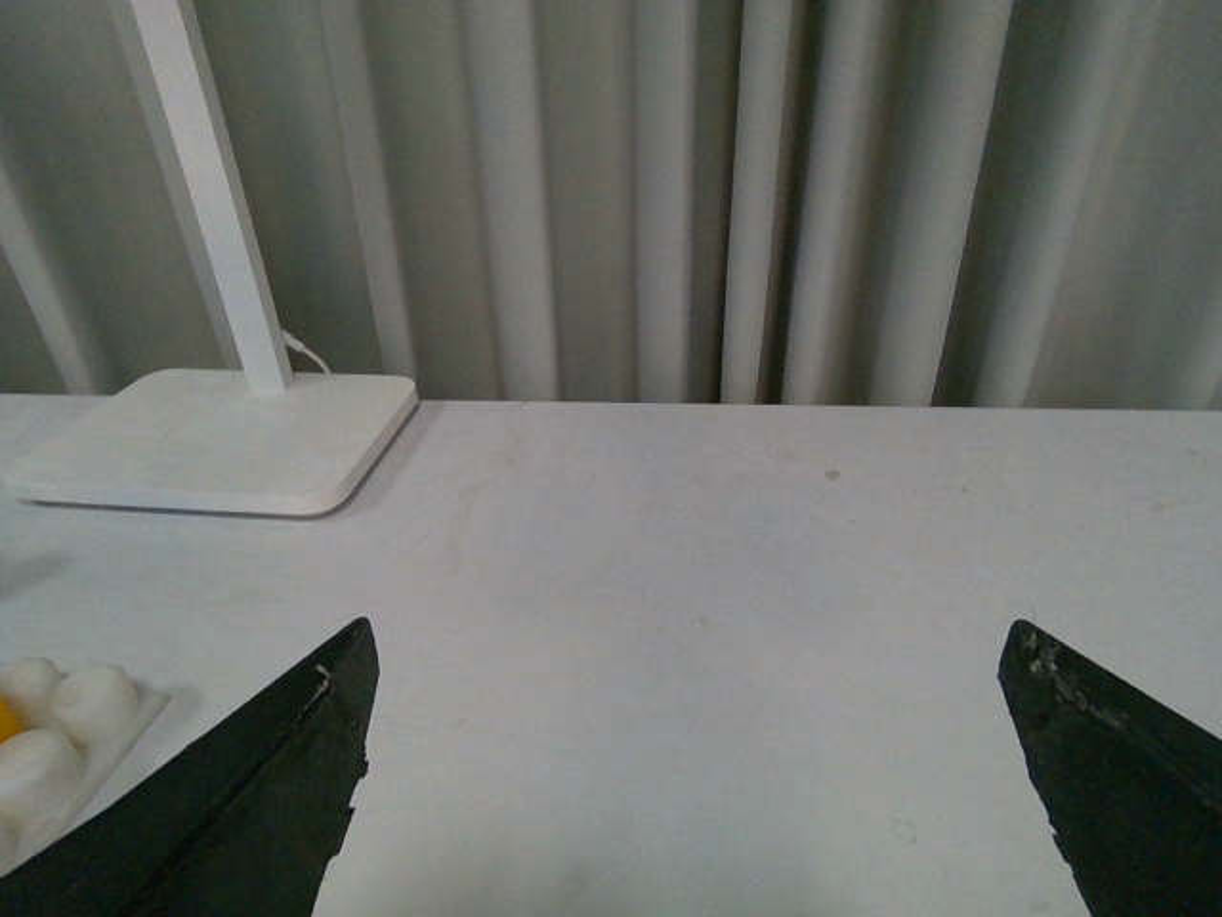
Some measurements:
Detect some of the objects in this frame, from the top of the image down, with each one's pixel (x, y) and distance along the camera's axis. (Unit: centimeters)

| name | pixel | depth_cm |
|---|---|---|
| white lamp | [262, 438] | 48.7 |
| white egg tray | [79, 725] | 28.8 |

